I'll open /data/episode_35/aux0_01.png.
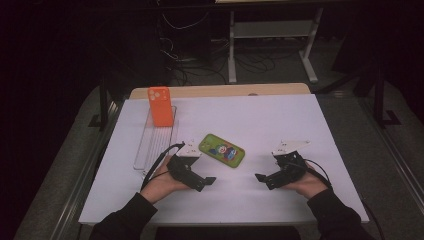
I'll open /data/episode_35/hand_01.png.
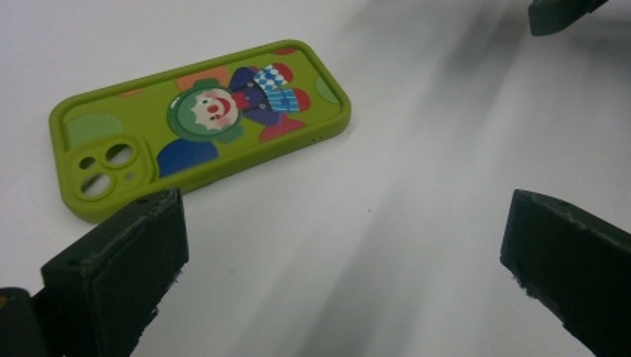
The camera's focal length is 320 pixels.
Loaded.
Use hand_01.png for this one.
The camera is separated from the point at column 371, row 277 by 15.0 cm.
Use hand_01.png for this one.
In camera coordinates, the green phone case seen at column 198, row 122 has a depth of 17.2 cm.
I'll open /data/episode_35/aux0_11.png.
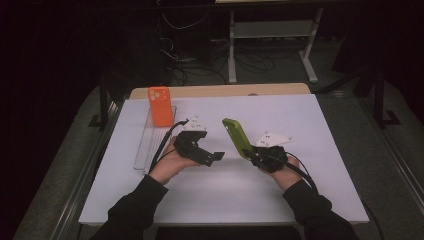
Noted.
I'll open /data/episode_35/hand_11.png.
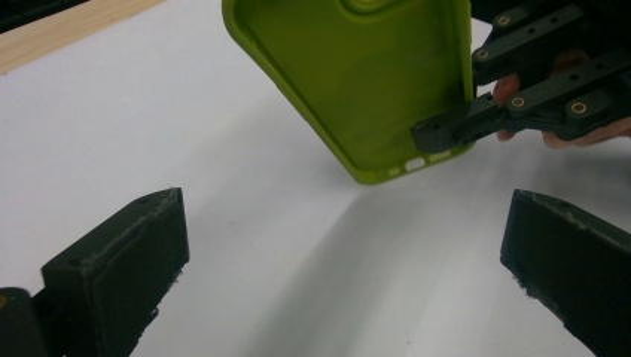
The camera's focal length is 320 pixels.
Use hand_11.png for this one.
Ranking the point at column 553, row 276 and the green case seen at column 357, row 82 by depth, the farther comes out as the green case seen at column 357, row 82.
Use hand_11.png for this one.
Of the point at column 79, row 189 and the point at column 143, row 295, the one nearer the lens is the point at column 143, row 295.
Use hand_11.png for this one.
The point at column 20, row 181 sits 21.1 cm from the camera.
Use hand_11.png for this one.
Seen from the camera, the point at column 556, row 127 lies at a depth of 14.1 cm.
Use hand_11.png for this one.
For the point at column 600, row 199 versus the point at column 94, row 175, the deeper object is the point at column 600, row 199.
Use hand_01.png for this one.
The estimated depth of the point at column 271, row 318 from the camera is 13.7 cm.
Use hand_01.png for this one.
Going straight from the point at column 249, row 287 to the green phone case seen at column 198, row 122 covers 9.0 cm.
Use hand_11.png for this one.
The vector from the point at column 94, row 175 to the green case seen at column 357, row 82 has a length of 19.0 cm.
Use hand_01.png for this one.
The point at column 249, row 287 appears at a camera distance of 14.3 cm.
